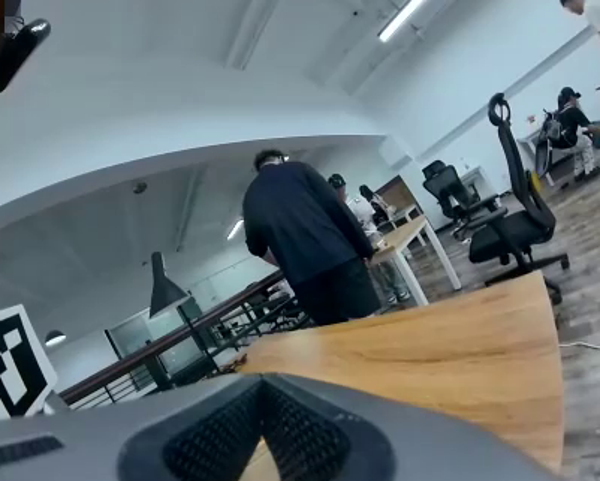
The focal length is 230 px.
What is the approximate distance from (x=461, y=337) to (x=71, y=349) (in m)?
7.81

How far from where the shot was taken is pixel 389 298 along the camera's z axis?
2.65m

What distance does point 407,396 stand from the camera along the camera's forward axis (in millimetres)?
243

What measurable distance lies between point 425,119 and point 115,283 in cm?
846.7

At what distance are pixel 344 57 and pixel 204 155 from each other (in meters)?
3.00

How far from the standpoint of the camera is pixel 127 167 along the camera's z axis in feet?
4.21

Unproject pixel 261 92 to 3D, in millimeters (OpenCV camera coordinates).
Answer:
(-408, -1792, 2477)

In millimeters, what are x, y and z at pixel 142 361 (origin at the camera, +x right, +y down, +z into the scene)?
(-819, 643, 918)

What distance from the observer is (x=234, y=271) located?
6685 mm

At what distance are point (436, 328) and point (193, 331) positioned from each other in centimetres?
124.0

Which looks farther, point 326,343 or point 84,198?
point 84,198

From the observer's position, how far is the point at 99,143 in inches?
46.11

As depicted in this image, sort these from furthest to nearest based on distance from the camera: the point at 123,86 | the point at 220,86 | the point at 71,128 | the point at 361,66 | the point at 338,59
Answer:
the point at 361,66 → the point at 338,59 → the point at 220,86 → the point at 123,86 → the point at 71,128

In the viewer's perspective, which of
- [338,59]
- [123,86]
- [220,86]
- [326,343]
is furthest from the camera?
[338,59]

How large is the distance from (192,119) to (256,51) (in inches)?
64.92

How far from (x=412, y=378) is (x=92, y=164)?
6.111 feet

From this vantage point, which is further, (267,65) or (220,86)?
(267,65)

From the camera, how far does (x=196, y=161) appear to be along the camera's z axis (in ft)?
5.75

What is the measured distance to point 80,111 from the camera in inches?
45.15

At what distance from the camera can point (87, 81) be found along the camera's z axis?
1.26 metres

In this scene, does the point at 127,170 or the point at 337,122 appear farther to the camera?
the point at 337,122

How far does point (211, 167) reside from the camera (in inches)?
161.89

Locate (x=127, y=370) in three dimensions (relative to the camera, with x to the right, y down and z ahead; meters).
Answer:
(-0.888, 0.684, 0.860)
